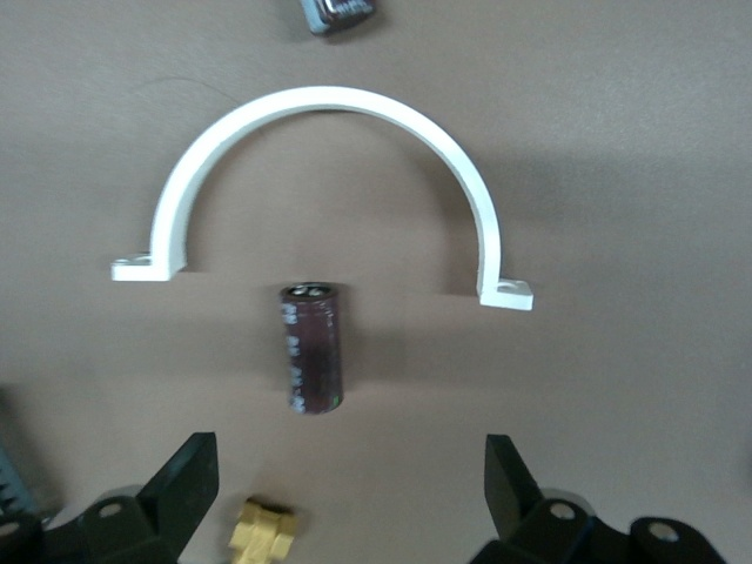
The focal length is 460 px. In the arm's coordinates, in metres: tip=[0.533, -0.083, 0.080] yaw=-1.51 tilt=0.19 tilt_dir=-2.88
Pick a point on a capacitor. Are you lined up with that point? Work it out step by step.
Capacitor: pixel (311, 349)
Spot straight below the gripper: (354, 356)
Offset right in the image ≈ -0.019 m
Offset up in the image ≈ 0.017 m
Image right, in the arm's axes = (cos(yaw), sin(yaw)) = (cos(-1.51), sin(-1.51)) = (0.061, -0.998)
Image up, in the arm's axes = (-sin(yaw), cos(yaw)) = (0.998, 0.061)
Move = offset right × image right + offset up × image up = -0.019 × (0.061, -0.998) + 0.017 × (0.998, 0.061) = (0.016, 0.020) m
Target = tip + move = (0.533, -0.083) + (0.016, 0.020) = (0.549, -0.063) m
Length of the move = √(0.016² + 0.020²) = 0.026 m
Lined up (within 0.02 m)? 0.026 ≥ 0.02, so no
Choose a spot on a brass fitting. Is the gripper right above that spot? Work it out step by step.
Brass fitting: pixel (261, 531)
Spot straight below the gripper: (354, 356)
Offset right in the image ≈ -0.057 m
Offset up in the image ≈ -0.101 m
Image right, in the arm's axes = (cos(yaw), sin(yaw)) = (cos(-1.51), sin(-1.51)) = (0.061, -0.998)
Image up, in the arm's axes = (-sin(yaw), cos(yaw)) = (0.998, 0.061)
Move = offset right × image right + offset up × image up = -0.057 × (0.061, -0.998) + (-0.101) × (0.998, 0.061) = (-0.104, 0.051) m
Target = tip + move = (0.533, -0.083) + (-0.104, 0.051) = (0.429, -0.032) m
Length of the move = √((-0.104)² + 0.051²) = 0.116 m
Lined up (within 0.02 m)? 0.116 ≥ 0.02, so no
